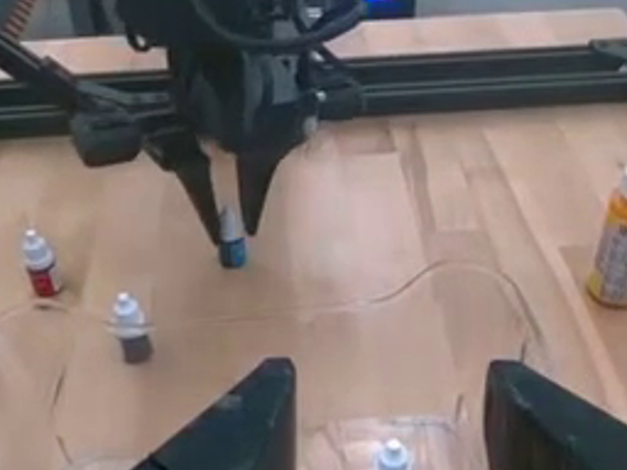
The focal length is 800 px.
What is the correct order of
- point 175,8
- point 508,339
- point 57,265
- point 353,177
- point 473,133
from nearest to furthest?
point 175,8
point 508,339
point 57,265
point 353,177
point 473,133

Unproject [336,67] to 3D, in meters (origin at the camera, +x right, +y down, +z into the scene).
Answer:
(0.021, -0.152, 0.736)

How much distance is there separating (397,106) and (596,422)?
0.646 m

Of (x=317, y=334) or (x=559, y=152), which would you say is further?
(x=559, y=152)

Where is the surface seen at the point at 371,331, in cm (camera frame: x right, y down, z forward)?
(3.7, 6.2, 50.6)

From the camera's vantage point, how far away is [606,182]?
630mm

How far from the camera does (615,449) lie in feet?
0.250

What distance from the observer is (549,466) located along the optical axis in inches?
3.19

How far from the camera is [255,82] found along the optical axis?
432 millimetres

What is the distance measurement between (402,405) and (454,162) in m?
0.262

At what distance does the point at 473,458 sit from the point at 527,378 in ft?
1.148

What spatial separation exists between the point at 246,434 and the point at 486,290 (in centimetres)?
47.0

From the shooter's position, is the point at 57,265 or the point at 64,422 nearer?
the point at 64,422

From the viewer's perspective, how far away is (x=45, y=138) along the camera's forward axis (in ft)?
2.289

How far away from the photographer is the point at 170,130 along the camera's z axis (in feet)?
1.584

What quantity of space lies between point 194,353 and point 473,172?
28.1cm

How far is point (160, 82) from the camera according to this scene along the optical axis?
0.728 metres

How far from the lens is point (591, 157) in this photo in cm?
65.6

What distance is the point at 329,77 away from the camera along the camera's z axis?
715 millimetres

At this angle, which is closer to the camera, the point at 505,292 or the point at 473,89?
the point at 505,292

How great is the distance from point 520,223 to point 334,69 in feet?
0.778

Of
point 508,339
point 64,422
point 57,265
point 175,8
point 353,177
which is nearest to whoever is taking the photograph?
point 175,8

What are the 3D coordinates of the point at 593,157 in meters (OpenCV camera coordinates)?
(0.230, -0.063, 0.656)
